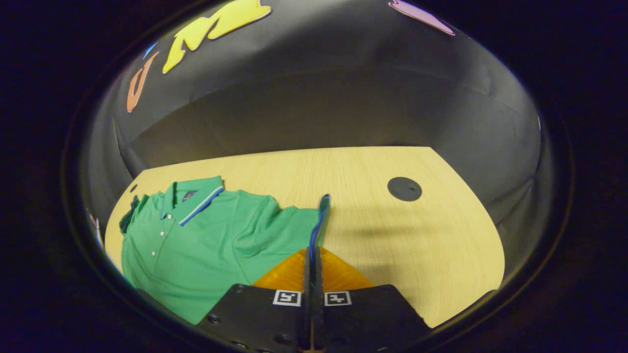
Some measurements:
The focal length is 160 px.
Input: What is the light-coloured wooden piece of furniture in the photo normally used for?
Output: It is normally used as a flat surface on which to place objects or carry out work.
Input: i need the depth for the table at pixel (441, 235)
Output: 13.1 cm
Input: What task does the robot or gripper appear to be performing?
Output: Handling or folding a garment
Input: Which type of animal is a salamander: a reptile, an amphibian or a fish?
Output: An amphibian
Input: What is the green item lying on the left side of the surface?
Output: A polo shirt
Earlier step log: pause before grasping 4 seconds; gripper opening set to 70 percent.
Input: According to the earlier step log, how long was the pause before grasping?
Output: The pause before grasping was 4 seconds.
Input: The point at (369, 119) nearer to the lens than the point at (372, 191)? True or false?
Output: false
